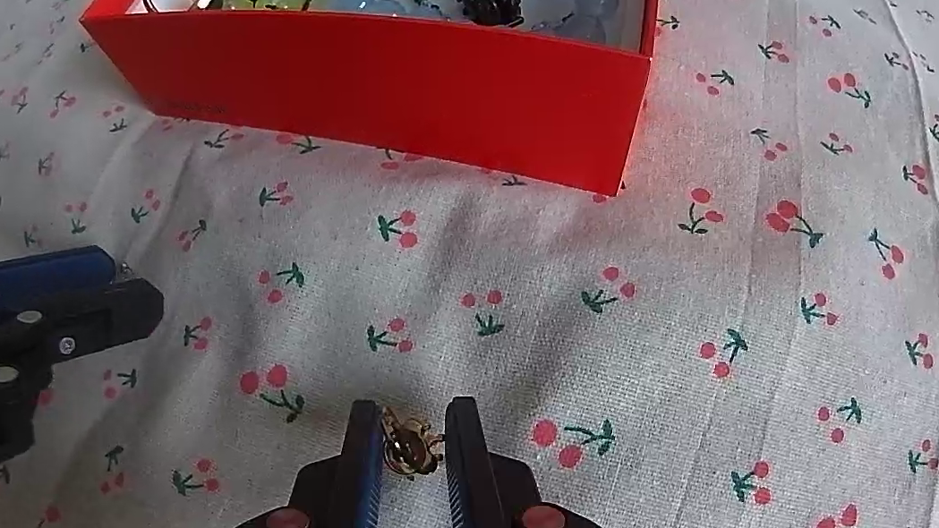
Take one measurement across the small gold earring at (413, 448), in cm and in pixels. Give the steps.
Real size ≈ 1.5 cm
Edges: (411, 414), (416, 476)
Apparent size = √((416 - 411)² + (476 - 414)²) = 62 px
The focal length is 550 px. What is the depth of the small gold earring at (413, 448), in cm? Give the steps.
Distance from the camera = focal length × real size / apparent size = 550 × 1.5 / 62 = 13.3 cm
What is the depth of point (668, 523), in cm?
10.8
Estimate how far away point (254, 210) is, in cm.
16.4
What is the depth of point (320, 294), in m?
0.15
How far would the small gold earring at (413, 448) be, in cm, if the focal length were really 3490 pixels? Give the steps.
Distance from the camera = focal length × real size / apparent size = 3490 × 1.5 / 62 = 84.4 cm
